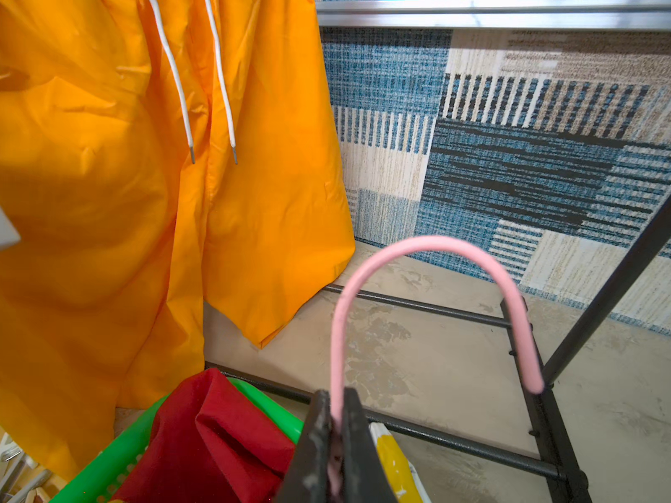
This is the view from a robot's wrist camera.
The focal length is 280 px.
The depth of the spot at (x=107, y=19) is 22.4 centimetres.
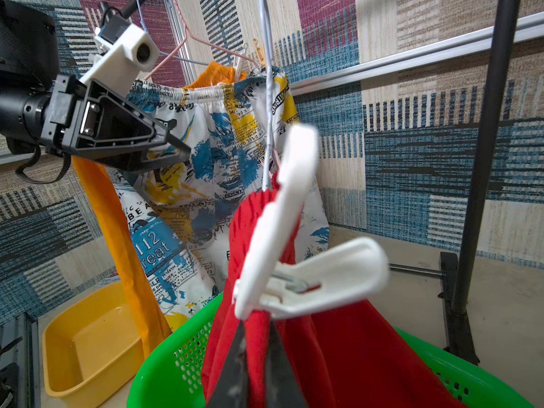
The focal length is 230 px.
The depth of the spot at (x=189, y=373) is 32.7 centimetres.
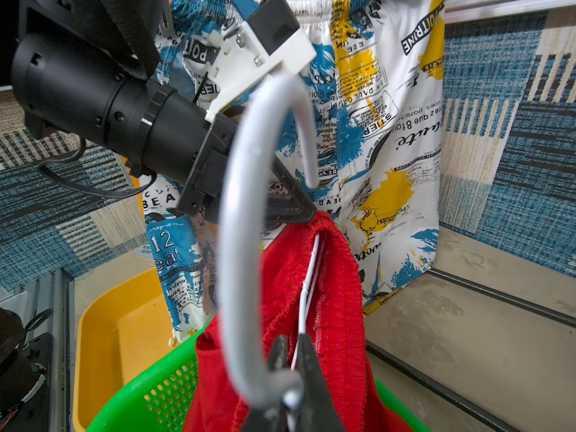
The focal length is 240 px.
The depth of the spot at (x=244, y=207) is 4.8 centimetres.
